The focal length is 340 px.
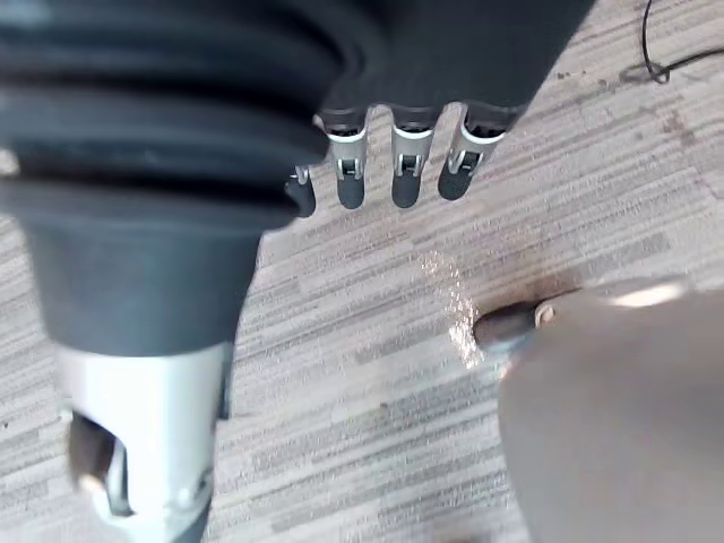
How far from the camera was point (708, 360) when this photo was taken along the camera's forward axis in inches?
4.11

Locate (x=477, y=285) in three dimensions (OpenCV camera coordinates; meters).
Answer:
(0.207, 0.002, 0.565)

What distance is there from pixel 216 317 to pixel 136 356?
0.016 meters

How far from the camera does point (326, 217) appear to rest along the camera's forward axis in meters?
0.618

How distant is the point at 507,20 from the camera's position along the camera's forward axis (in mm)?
75

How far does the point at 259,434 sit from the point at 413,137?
23.31 inches

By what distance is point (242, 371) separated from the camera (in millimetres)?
614

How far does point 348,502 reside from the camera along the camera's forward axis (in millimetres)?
572

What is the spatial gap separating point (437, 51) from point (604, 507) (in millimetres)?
140

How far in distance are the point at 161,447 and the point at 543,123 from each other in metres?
0.685

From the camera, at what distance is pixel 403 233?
0.594 meters

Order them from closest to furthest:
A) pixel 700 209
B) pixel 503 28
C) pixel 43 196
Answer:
pixel 43 196
pixel 503 28
pixel 700 209

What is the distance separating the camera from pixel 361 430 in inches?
22.76

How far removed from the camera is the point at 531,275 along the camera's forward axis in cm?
55.0

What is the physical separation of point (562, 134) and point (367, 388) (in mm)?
540

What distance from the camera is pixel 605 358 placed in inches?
5.39

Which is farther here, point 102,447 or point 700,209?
point 700,209

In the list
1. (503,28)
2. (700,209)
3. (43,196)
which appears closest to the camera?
(43,196)

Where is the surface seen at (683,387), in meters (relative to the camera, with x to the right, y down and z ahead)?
(0.101, 0.031, 0.102)

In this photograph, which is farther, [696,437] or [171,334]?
[696,437]

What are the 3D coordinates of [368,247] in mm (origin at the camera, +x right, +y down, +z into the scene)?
(26, -66, 601)

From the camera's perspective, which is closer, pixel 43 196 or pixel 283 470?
pixel 43 196
